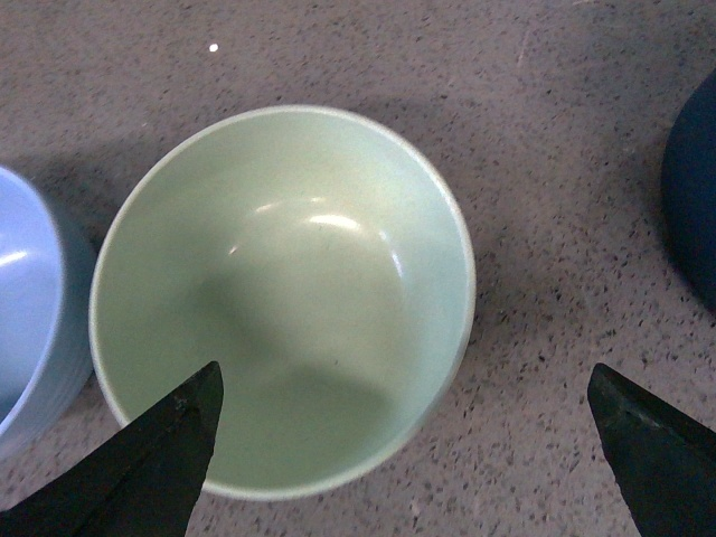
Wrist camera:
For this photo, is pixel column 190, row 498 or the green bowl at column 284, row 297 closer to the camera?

Looks like pixel column 190, row 498.

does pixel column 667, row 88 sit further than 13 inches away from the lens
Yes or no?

No.

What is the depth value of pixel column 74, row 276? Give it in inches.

It's roughly 6.5 inches from the lens.

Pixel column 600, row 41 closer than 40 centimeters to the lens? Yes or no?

Yes.

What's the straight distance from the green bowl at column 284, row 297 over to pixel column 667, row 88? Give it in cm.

They're about 19.3 centimeters apart.

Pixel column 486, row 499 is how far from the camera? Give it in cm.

Depth: 17.0 centimeters.

